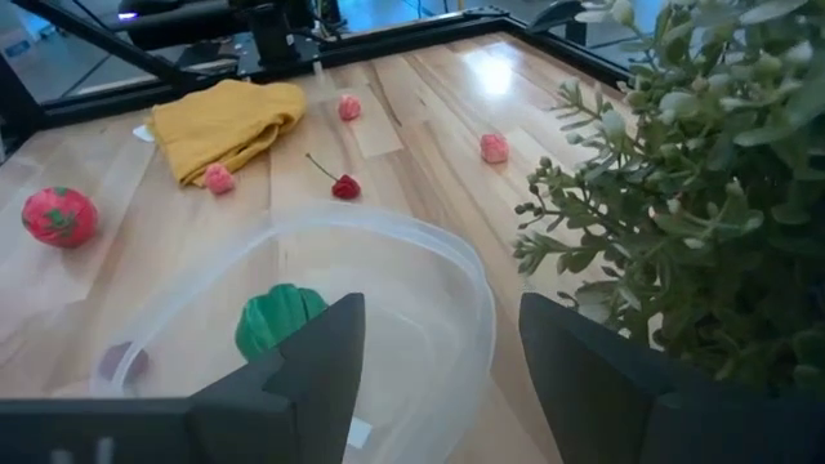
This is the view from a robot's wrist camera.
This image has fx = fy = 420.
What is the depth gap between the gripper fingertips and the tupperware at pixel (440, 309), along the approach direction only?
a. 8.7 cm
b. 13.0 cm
b.
